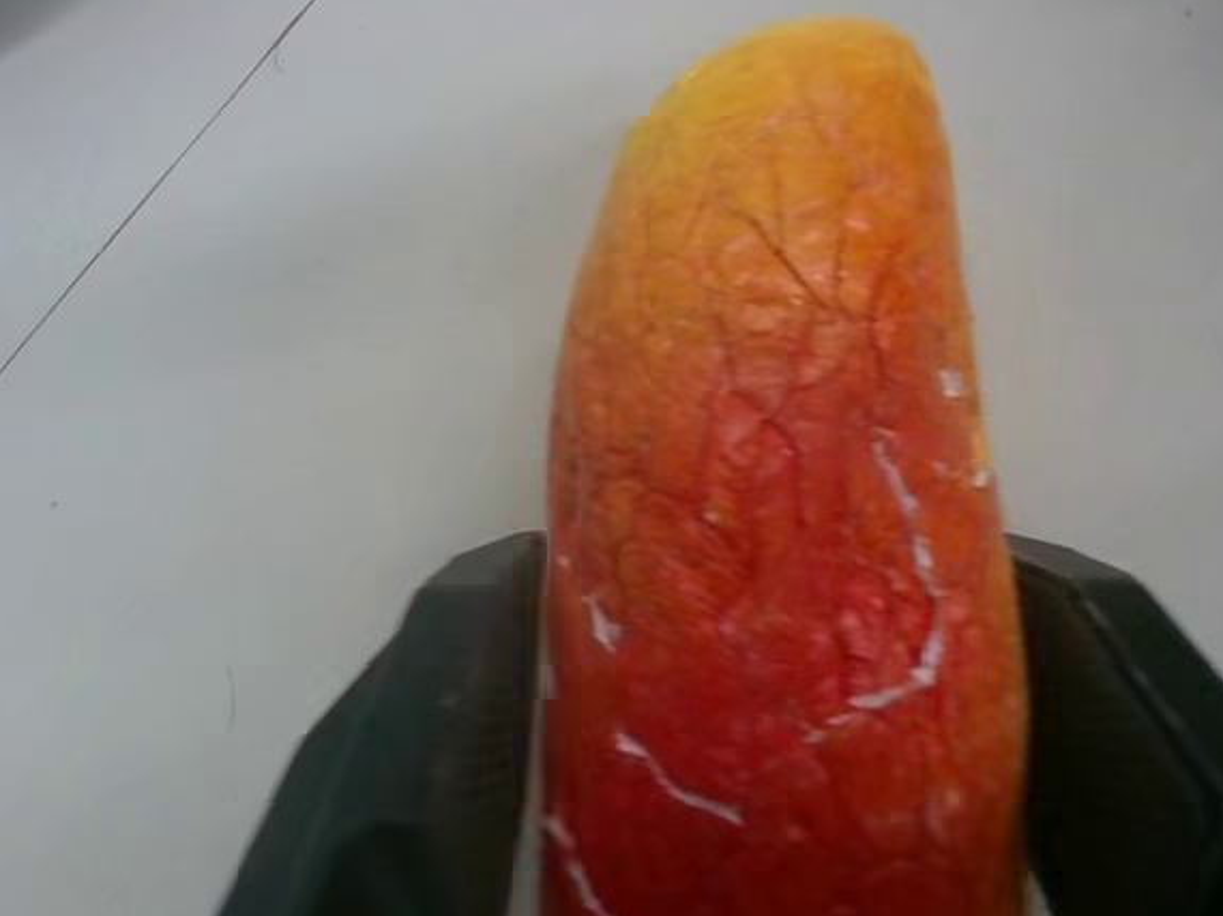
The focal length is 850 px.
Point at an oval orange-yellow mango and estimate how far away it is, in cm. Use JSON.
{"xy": [786, 724], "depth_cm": 6.3}
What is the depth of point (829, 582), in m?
0.066
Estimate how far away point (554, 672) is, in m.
0.073
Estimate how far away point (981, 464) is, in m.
0.072
